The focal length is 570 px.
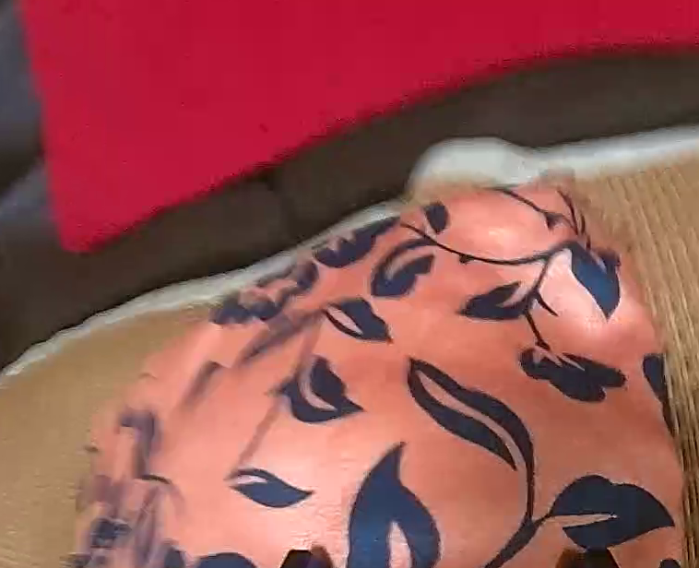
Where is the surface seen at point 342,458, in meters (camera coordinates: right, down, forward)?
(-0.002, 0.039, 0.124)

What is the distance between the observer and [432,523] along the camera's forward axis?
10.7 centimetres

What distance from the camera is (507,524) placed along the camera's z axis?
105mm

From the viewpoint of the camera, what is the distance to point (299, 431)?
13.6 cm

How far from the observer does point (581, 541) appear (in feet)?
0.332

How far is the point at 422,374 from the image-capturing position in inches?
5.31

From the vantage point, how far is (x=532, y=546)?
0.101m

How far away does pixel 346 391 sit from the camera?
13.8 cm

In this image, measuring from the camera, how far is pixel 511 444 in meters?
0.117

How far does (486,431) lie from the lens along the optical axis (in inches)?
4.73
